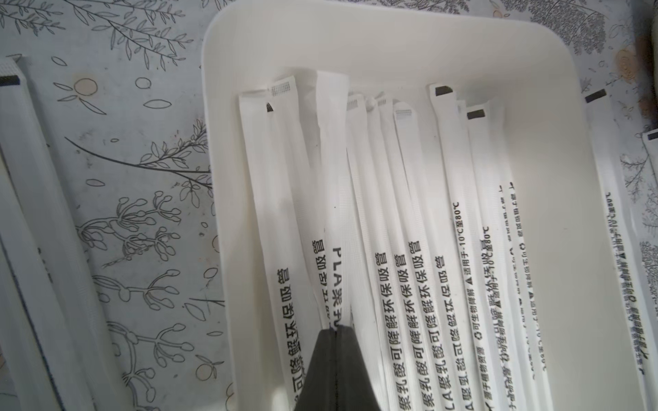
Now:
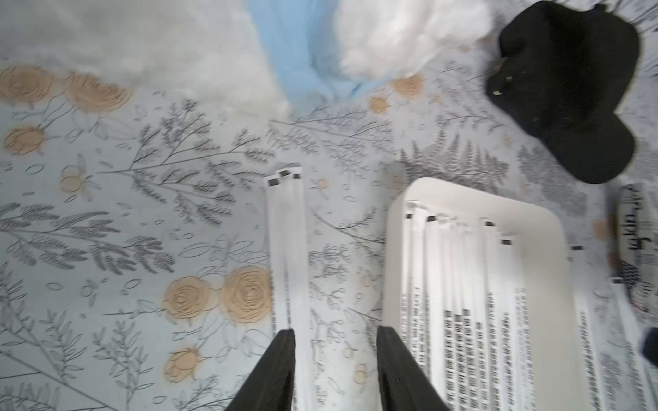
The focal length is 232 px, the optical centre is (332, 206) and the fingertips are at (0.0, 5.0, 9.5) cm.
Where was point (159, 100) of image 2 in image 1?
out of view
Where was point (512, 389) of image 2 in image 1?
[505, 339]
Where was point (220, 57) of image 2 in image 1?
out of view
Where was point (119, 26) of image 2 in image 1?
out of view
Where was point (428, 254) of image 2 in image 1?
[326, 166]
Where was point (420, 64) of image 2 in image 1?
out of view
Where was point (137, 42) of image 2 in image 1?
out of view
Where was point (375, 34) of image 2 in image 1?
out of view
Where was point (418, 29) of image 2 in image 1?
out of view
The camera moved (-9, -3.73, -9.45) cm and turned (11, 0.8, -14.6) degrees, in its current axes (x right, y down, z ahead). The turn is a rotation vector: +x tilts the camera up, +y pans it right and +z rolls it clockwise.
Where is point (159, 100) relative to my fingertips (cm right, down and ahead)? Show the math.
Same point in image 1: out of view, so can't triangulate
Estimated depth ≈ 18.1 cm
Right of the camera ≈ -13.5 cm
Down from the camera ≈ -7.8 cm
Offset = (right, down, depth) - fingertips = (-13.5, -7.8, 18.1) - (0.0, 5.0, 9.5) = (-13.5, -12.8, 8.6) cm
Would closing now pinch that exact spot? no
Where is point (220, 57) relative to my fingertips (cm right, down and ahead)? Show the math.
Same point in image 1: out of view, so can't triangulate
Estimated depth ≈ 11.7 cm
Right of the camera ≈ -5.7 cm
Down from the camera ≈ -7.1 cm
Offset = (right, down, depth) - fingertips = (-5.7, -7.1, 11.7) - (0.0, 5.0, 9.5) = (-5.7, -12.1, 2.2) cm
Would closing now pinch that exact spot? no
